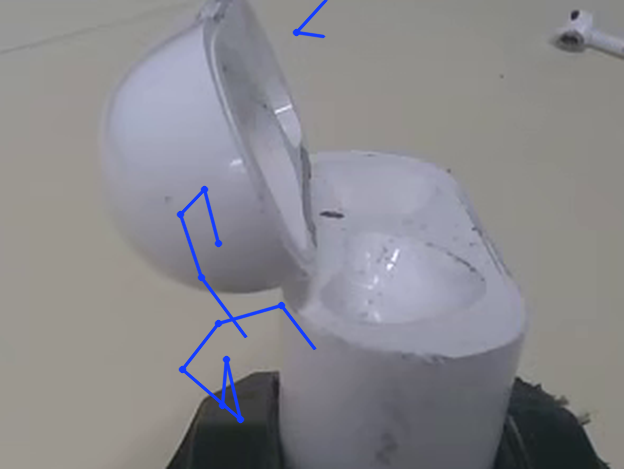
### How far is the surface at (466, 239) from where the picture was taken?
0.077 meters

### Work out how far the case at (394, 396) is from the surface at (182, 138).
0.026 meters

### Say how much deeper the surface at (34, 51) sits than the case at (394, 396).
0.223 meters

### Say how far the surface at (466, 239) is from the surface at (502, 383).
0.015 meters

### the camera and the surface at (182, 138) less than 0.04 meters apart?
No

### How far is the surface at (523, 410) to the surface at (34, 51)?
0.253 meters

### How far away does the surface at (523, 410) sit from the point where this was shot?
0.077 meters

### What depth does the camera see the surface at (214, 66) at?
0.067 meters

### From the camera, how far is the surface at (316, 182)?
0.081 meters

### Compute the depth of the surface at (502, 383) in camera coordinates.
0.069 meters

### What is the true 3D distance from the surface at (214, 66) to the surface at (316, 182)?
0.018 meters

